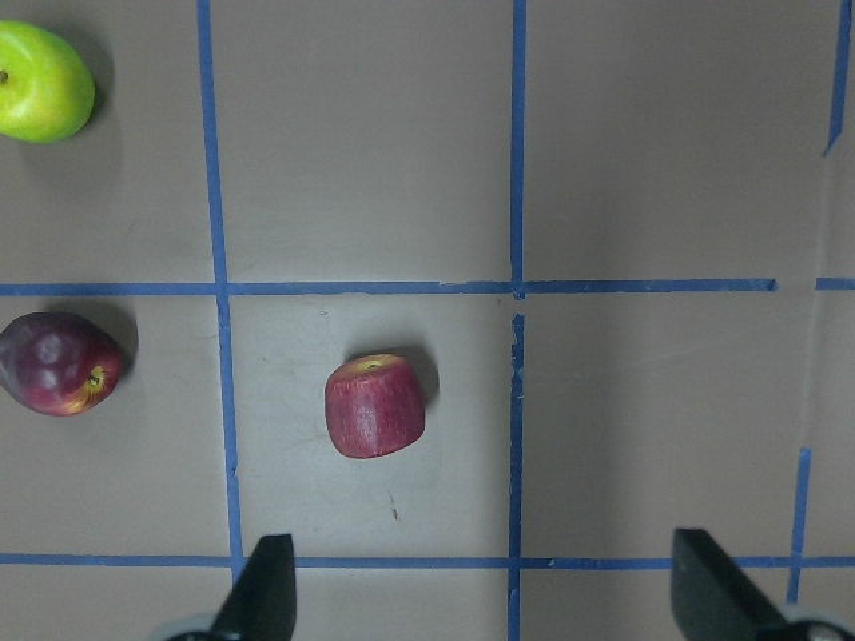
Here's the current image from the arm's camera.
Relative to the dark maroon apple seen at 55,362, the gripper is on the right.
Looking at the image, the lime green apple seen at 42,80 is positioned relative to the dark maroon apple seen at 55,362 in this vertical direction: up.
Horizontal side of the lime green apple seen at 42,80 where the fingertips appear: right
